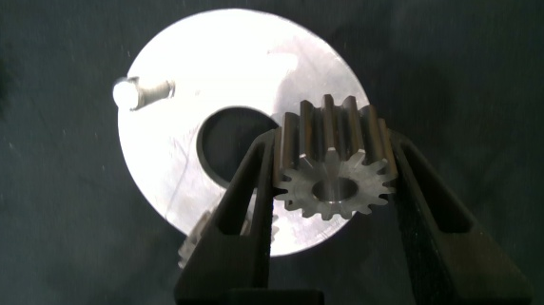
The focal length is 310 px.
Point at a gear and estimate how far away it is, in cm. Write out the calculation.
Pixel: (336, 172)
Edges: (275, 157), (393, 157)
Size in pixels = 393 - 275 = 118 px
Physical size ~ 3.7 cm
Distance = focal length * physical size / size in pixels = 310 * 3.7 / 118 = 9.7 cm
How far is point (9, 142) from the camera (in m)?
0.184
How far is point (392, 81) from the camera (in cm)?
14.7
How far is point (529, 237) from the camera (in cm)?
17.3
